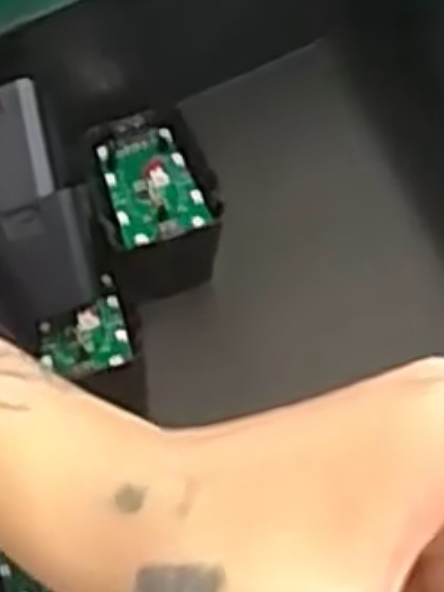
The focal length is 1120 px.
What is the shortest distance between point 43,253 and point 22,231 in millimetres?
10

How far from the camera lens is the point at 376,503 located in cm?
20.4

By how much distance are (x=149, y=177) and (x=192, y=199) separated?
19 millimetres

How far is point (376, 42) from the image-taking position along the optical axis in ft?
1.476

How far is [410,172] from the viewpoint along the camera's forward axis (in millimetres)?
467

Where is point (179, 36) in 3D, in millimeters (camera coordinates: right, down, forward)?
(-16, -96, 431)

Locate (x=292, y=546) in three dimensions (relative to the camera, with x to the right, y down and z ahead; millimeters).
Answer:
(13, 46, 204)

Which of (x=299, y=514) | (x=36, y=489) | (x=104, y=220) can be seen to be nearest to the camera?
(x=299, y=514)

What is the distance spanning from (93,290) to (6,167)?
0.056 meters

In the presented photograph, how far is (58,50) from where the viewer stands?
1.336 feet

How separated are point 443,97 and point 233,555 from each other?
0.949ft

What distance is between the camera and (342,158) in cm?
47.2

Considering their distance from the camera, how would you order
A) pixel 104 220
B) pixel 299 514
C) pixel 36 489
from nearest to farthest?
pixel 299 514 → pixel 36 489 → pixel 104 220

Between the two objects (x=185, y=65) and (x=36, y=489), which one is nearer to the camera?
(x=36, y=489)

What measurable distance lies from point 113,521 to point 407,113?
279 millimetres

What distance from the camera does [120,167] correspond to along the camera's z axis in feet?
1.425

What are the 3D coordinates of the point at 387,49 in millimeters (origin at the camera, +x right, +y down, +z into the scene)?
(65, -96, 451)

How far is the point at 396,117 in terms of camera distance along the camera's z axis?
46.1cm

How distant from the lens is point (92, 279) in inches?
15.68

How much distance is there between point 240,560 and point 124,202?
23.3 centimetres

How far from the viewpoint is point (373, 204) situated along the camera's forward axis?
0.475 m

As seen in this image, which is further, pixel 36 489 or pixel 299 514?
pixel 36 489

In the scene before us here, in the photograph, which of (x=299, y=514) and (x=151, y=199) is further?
(x=151, y=199)
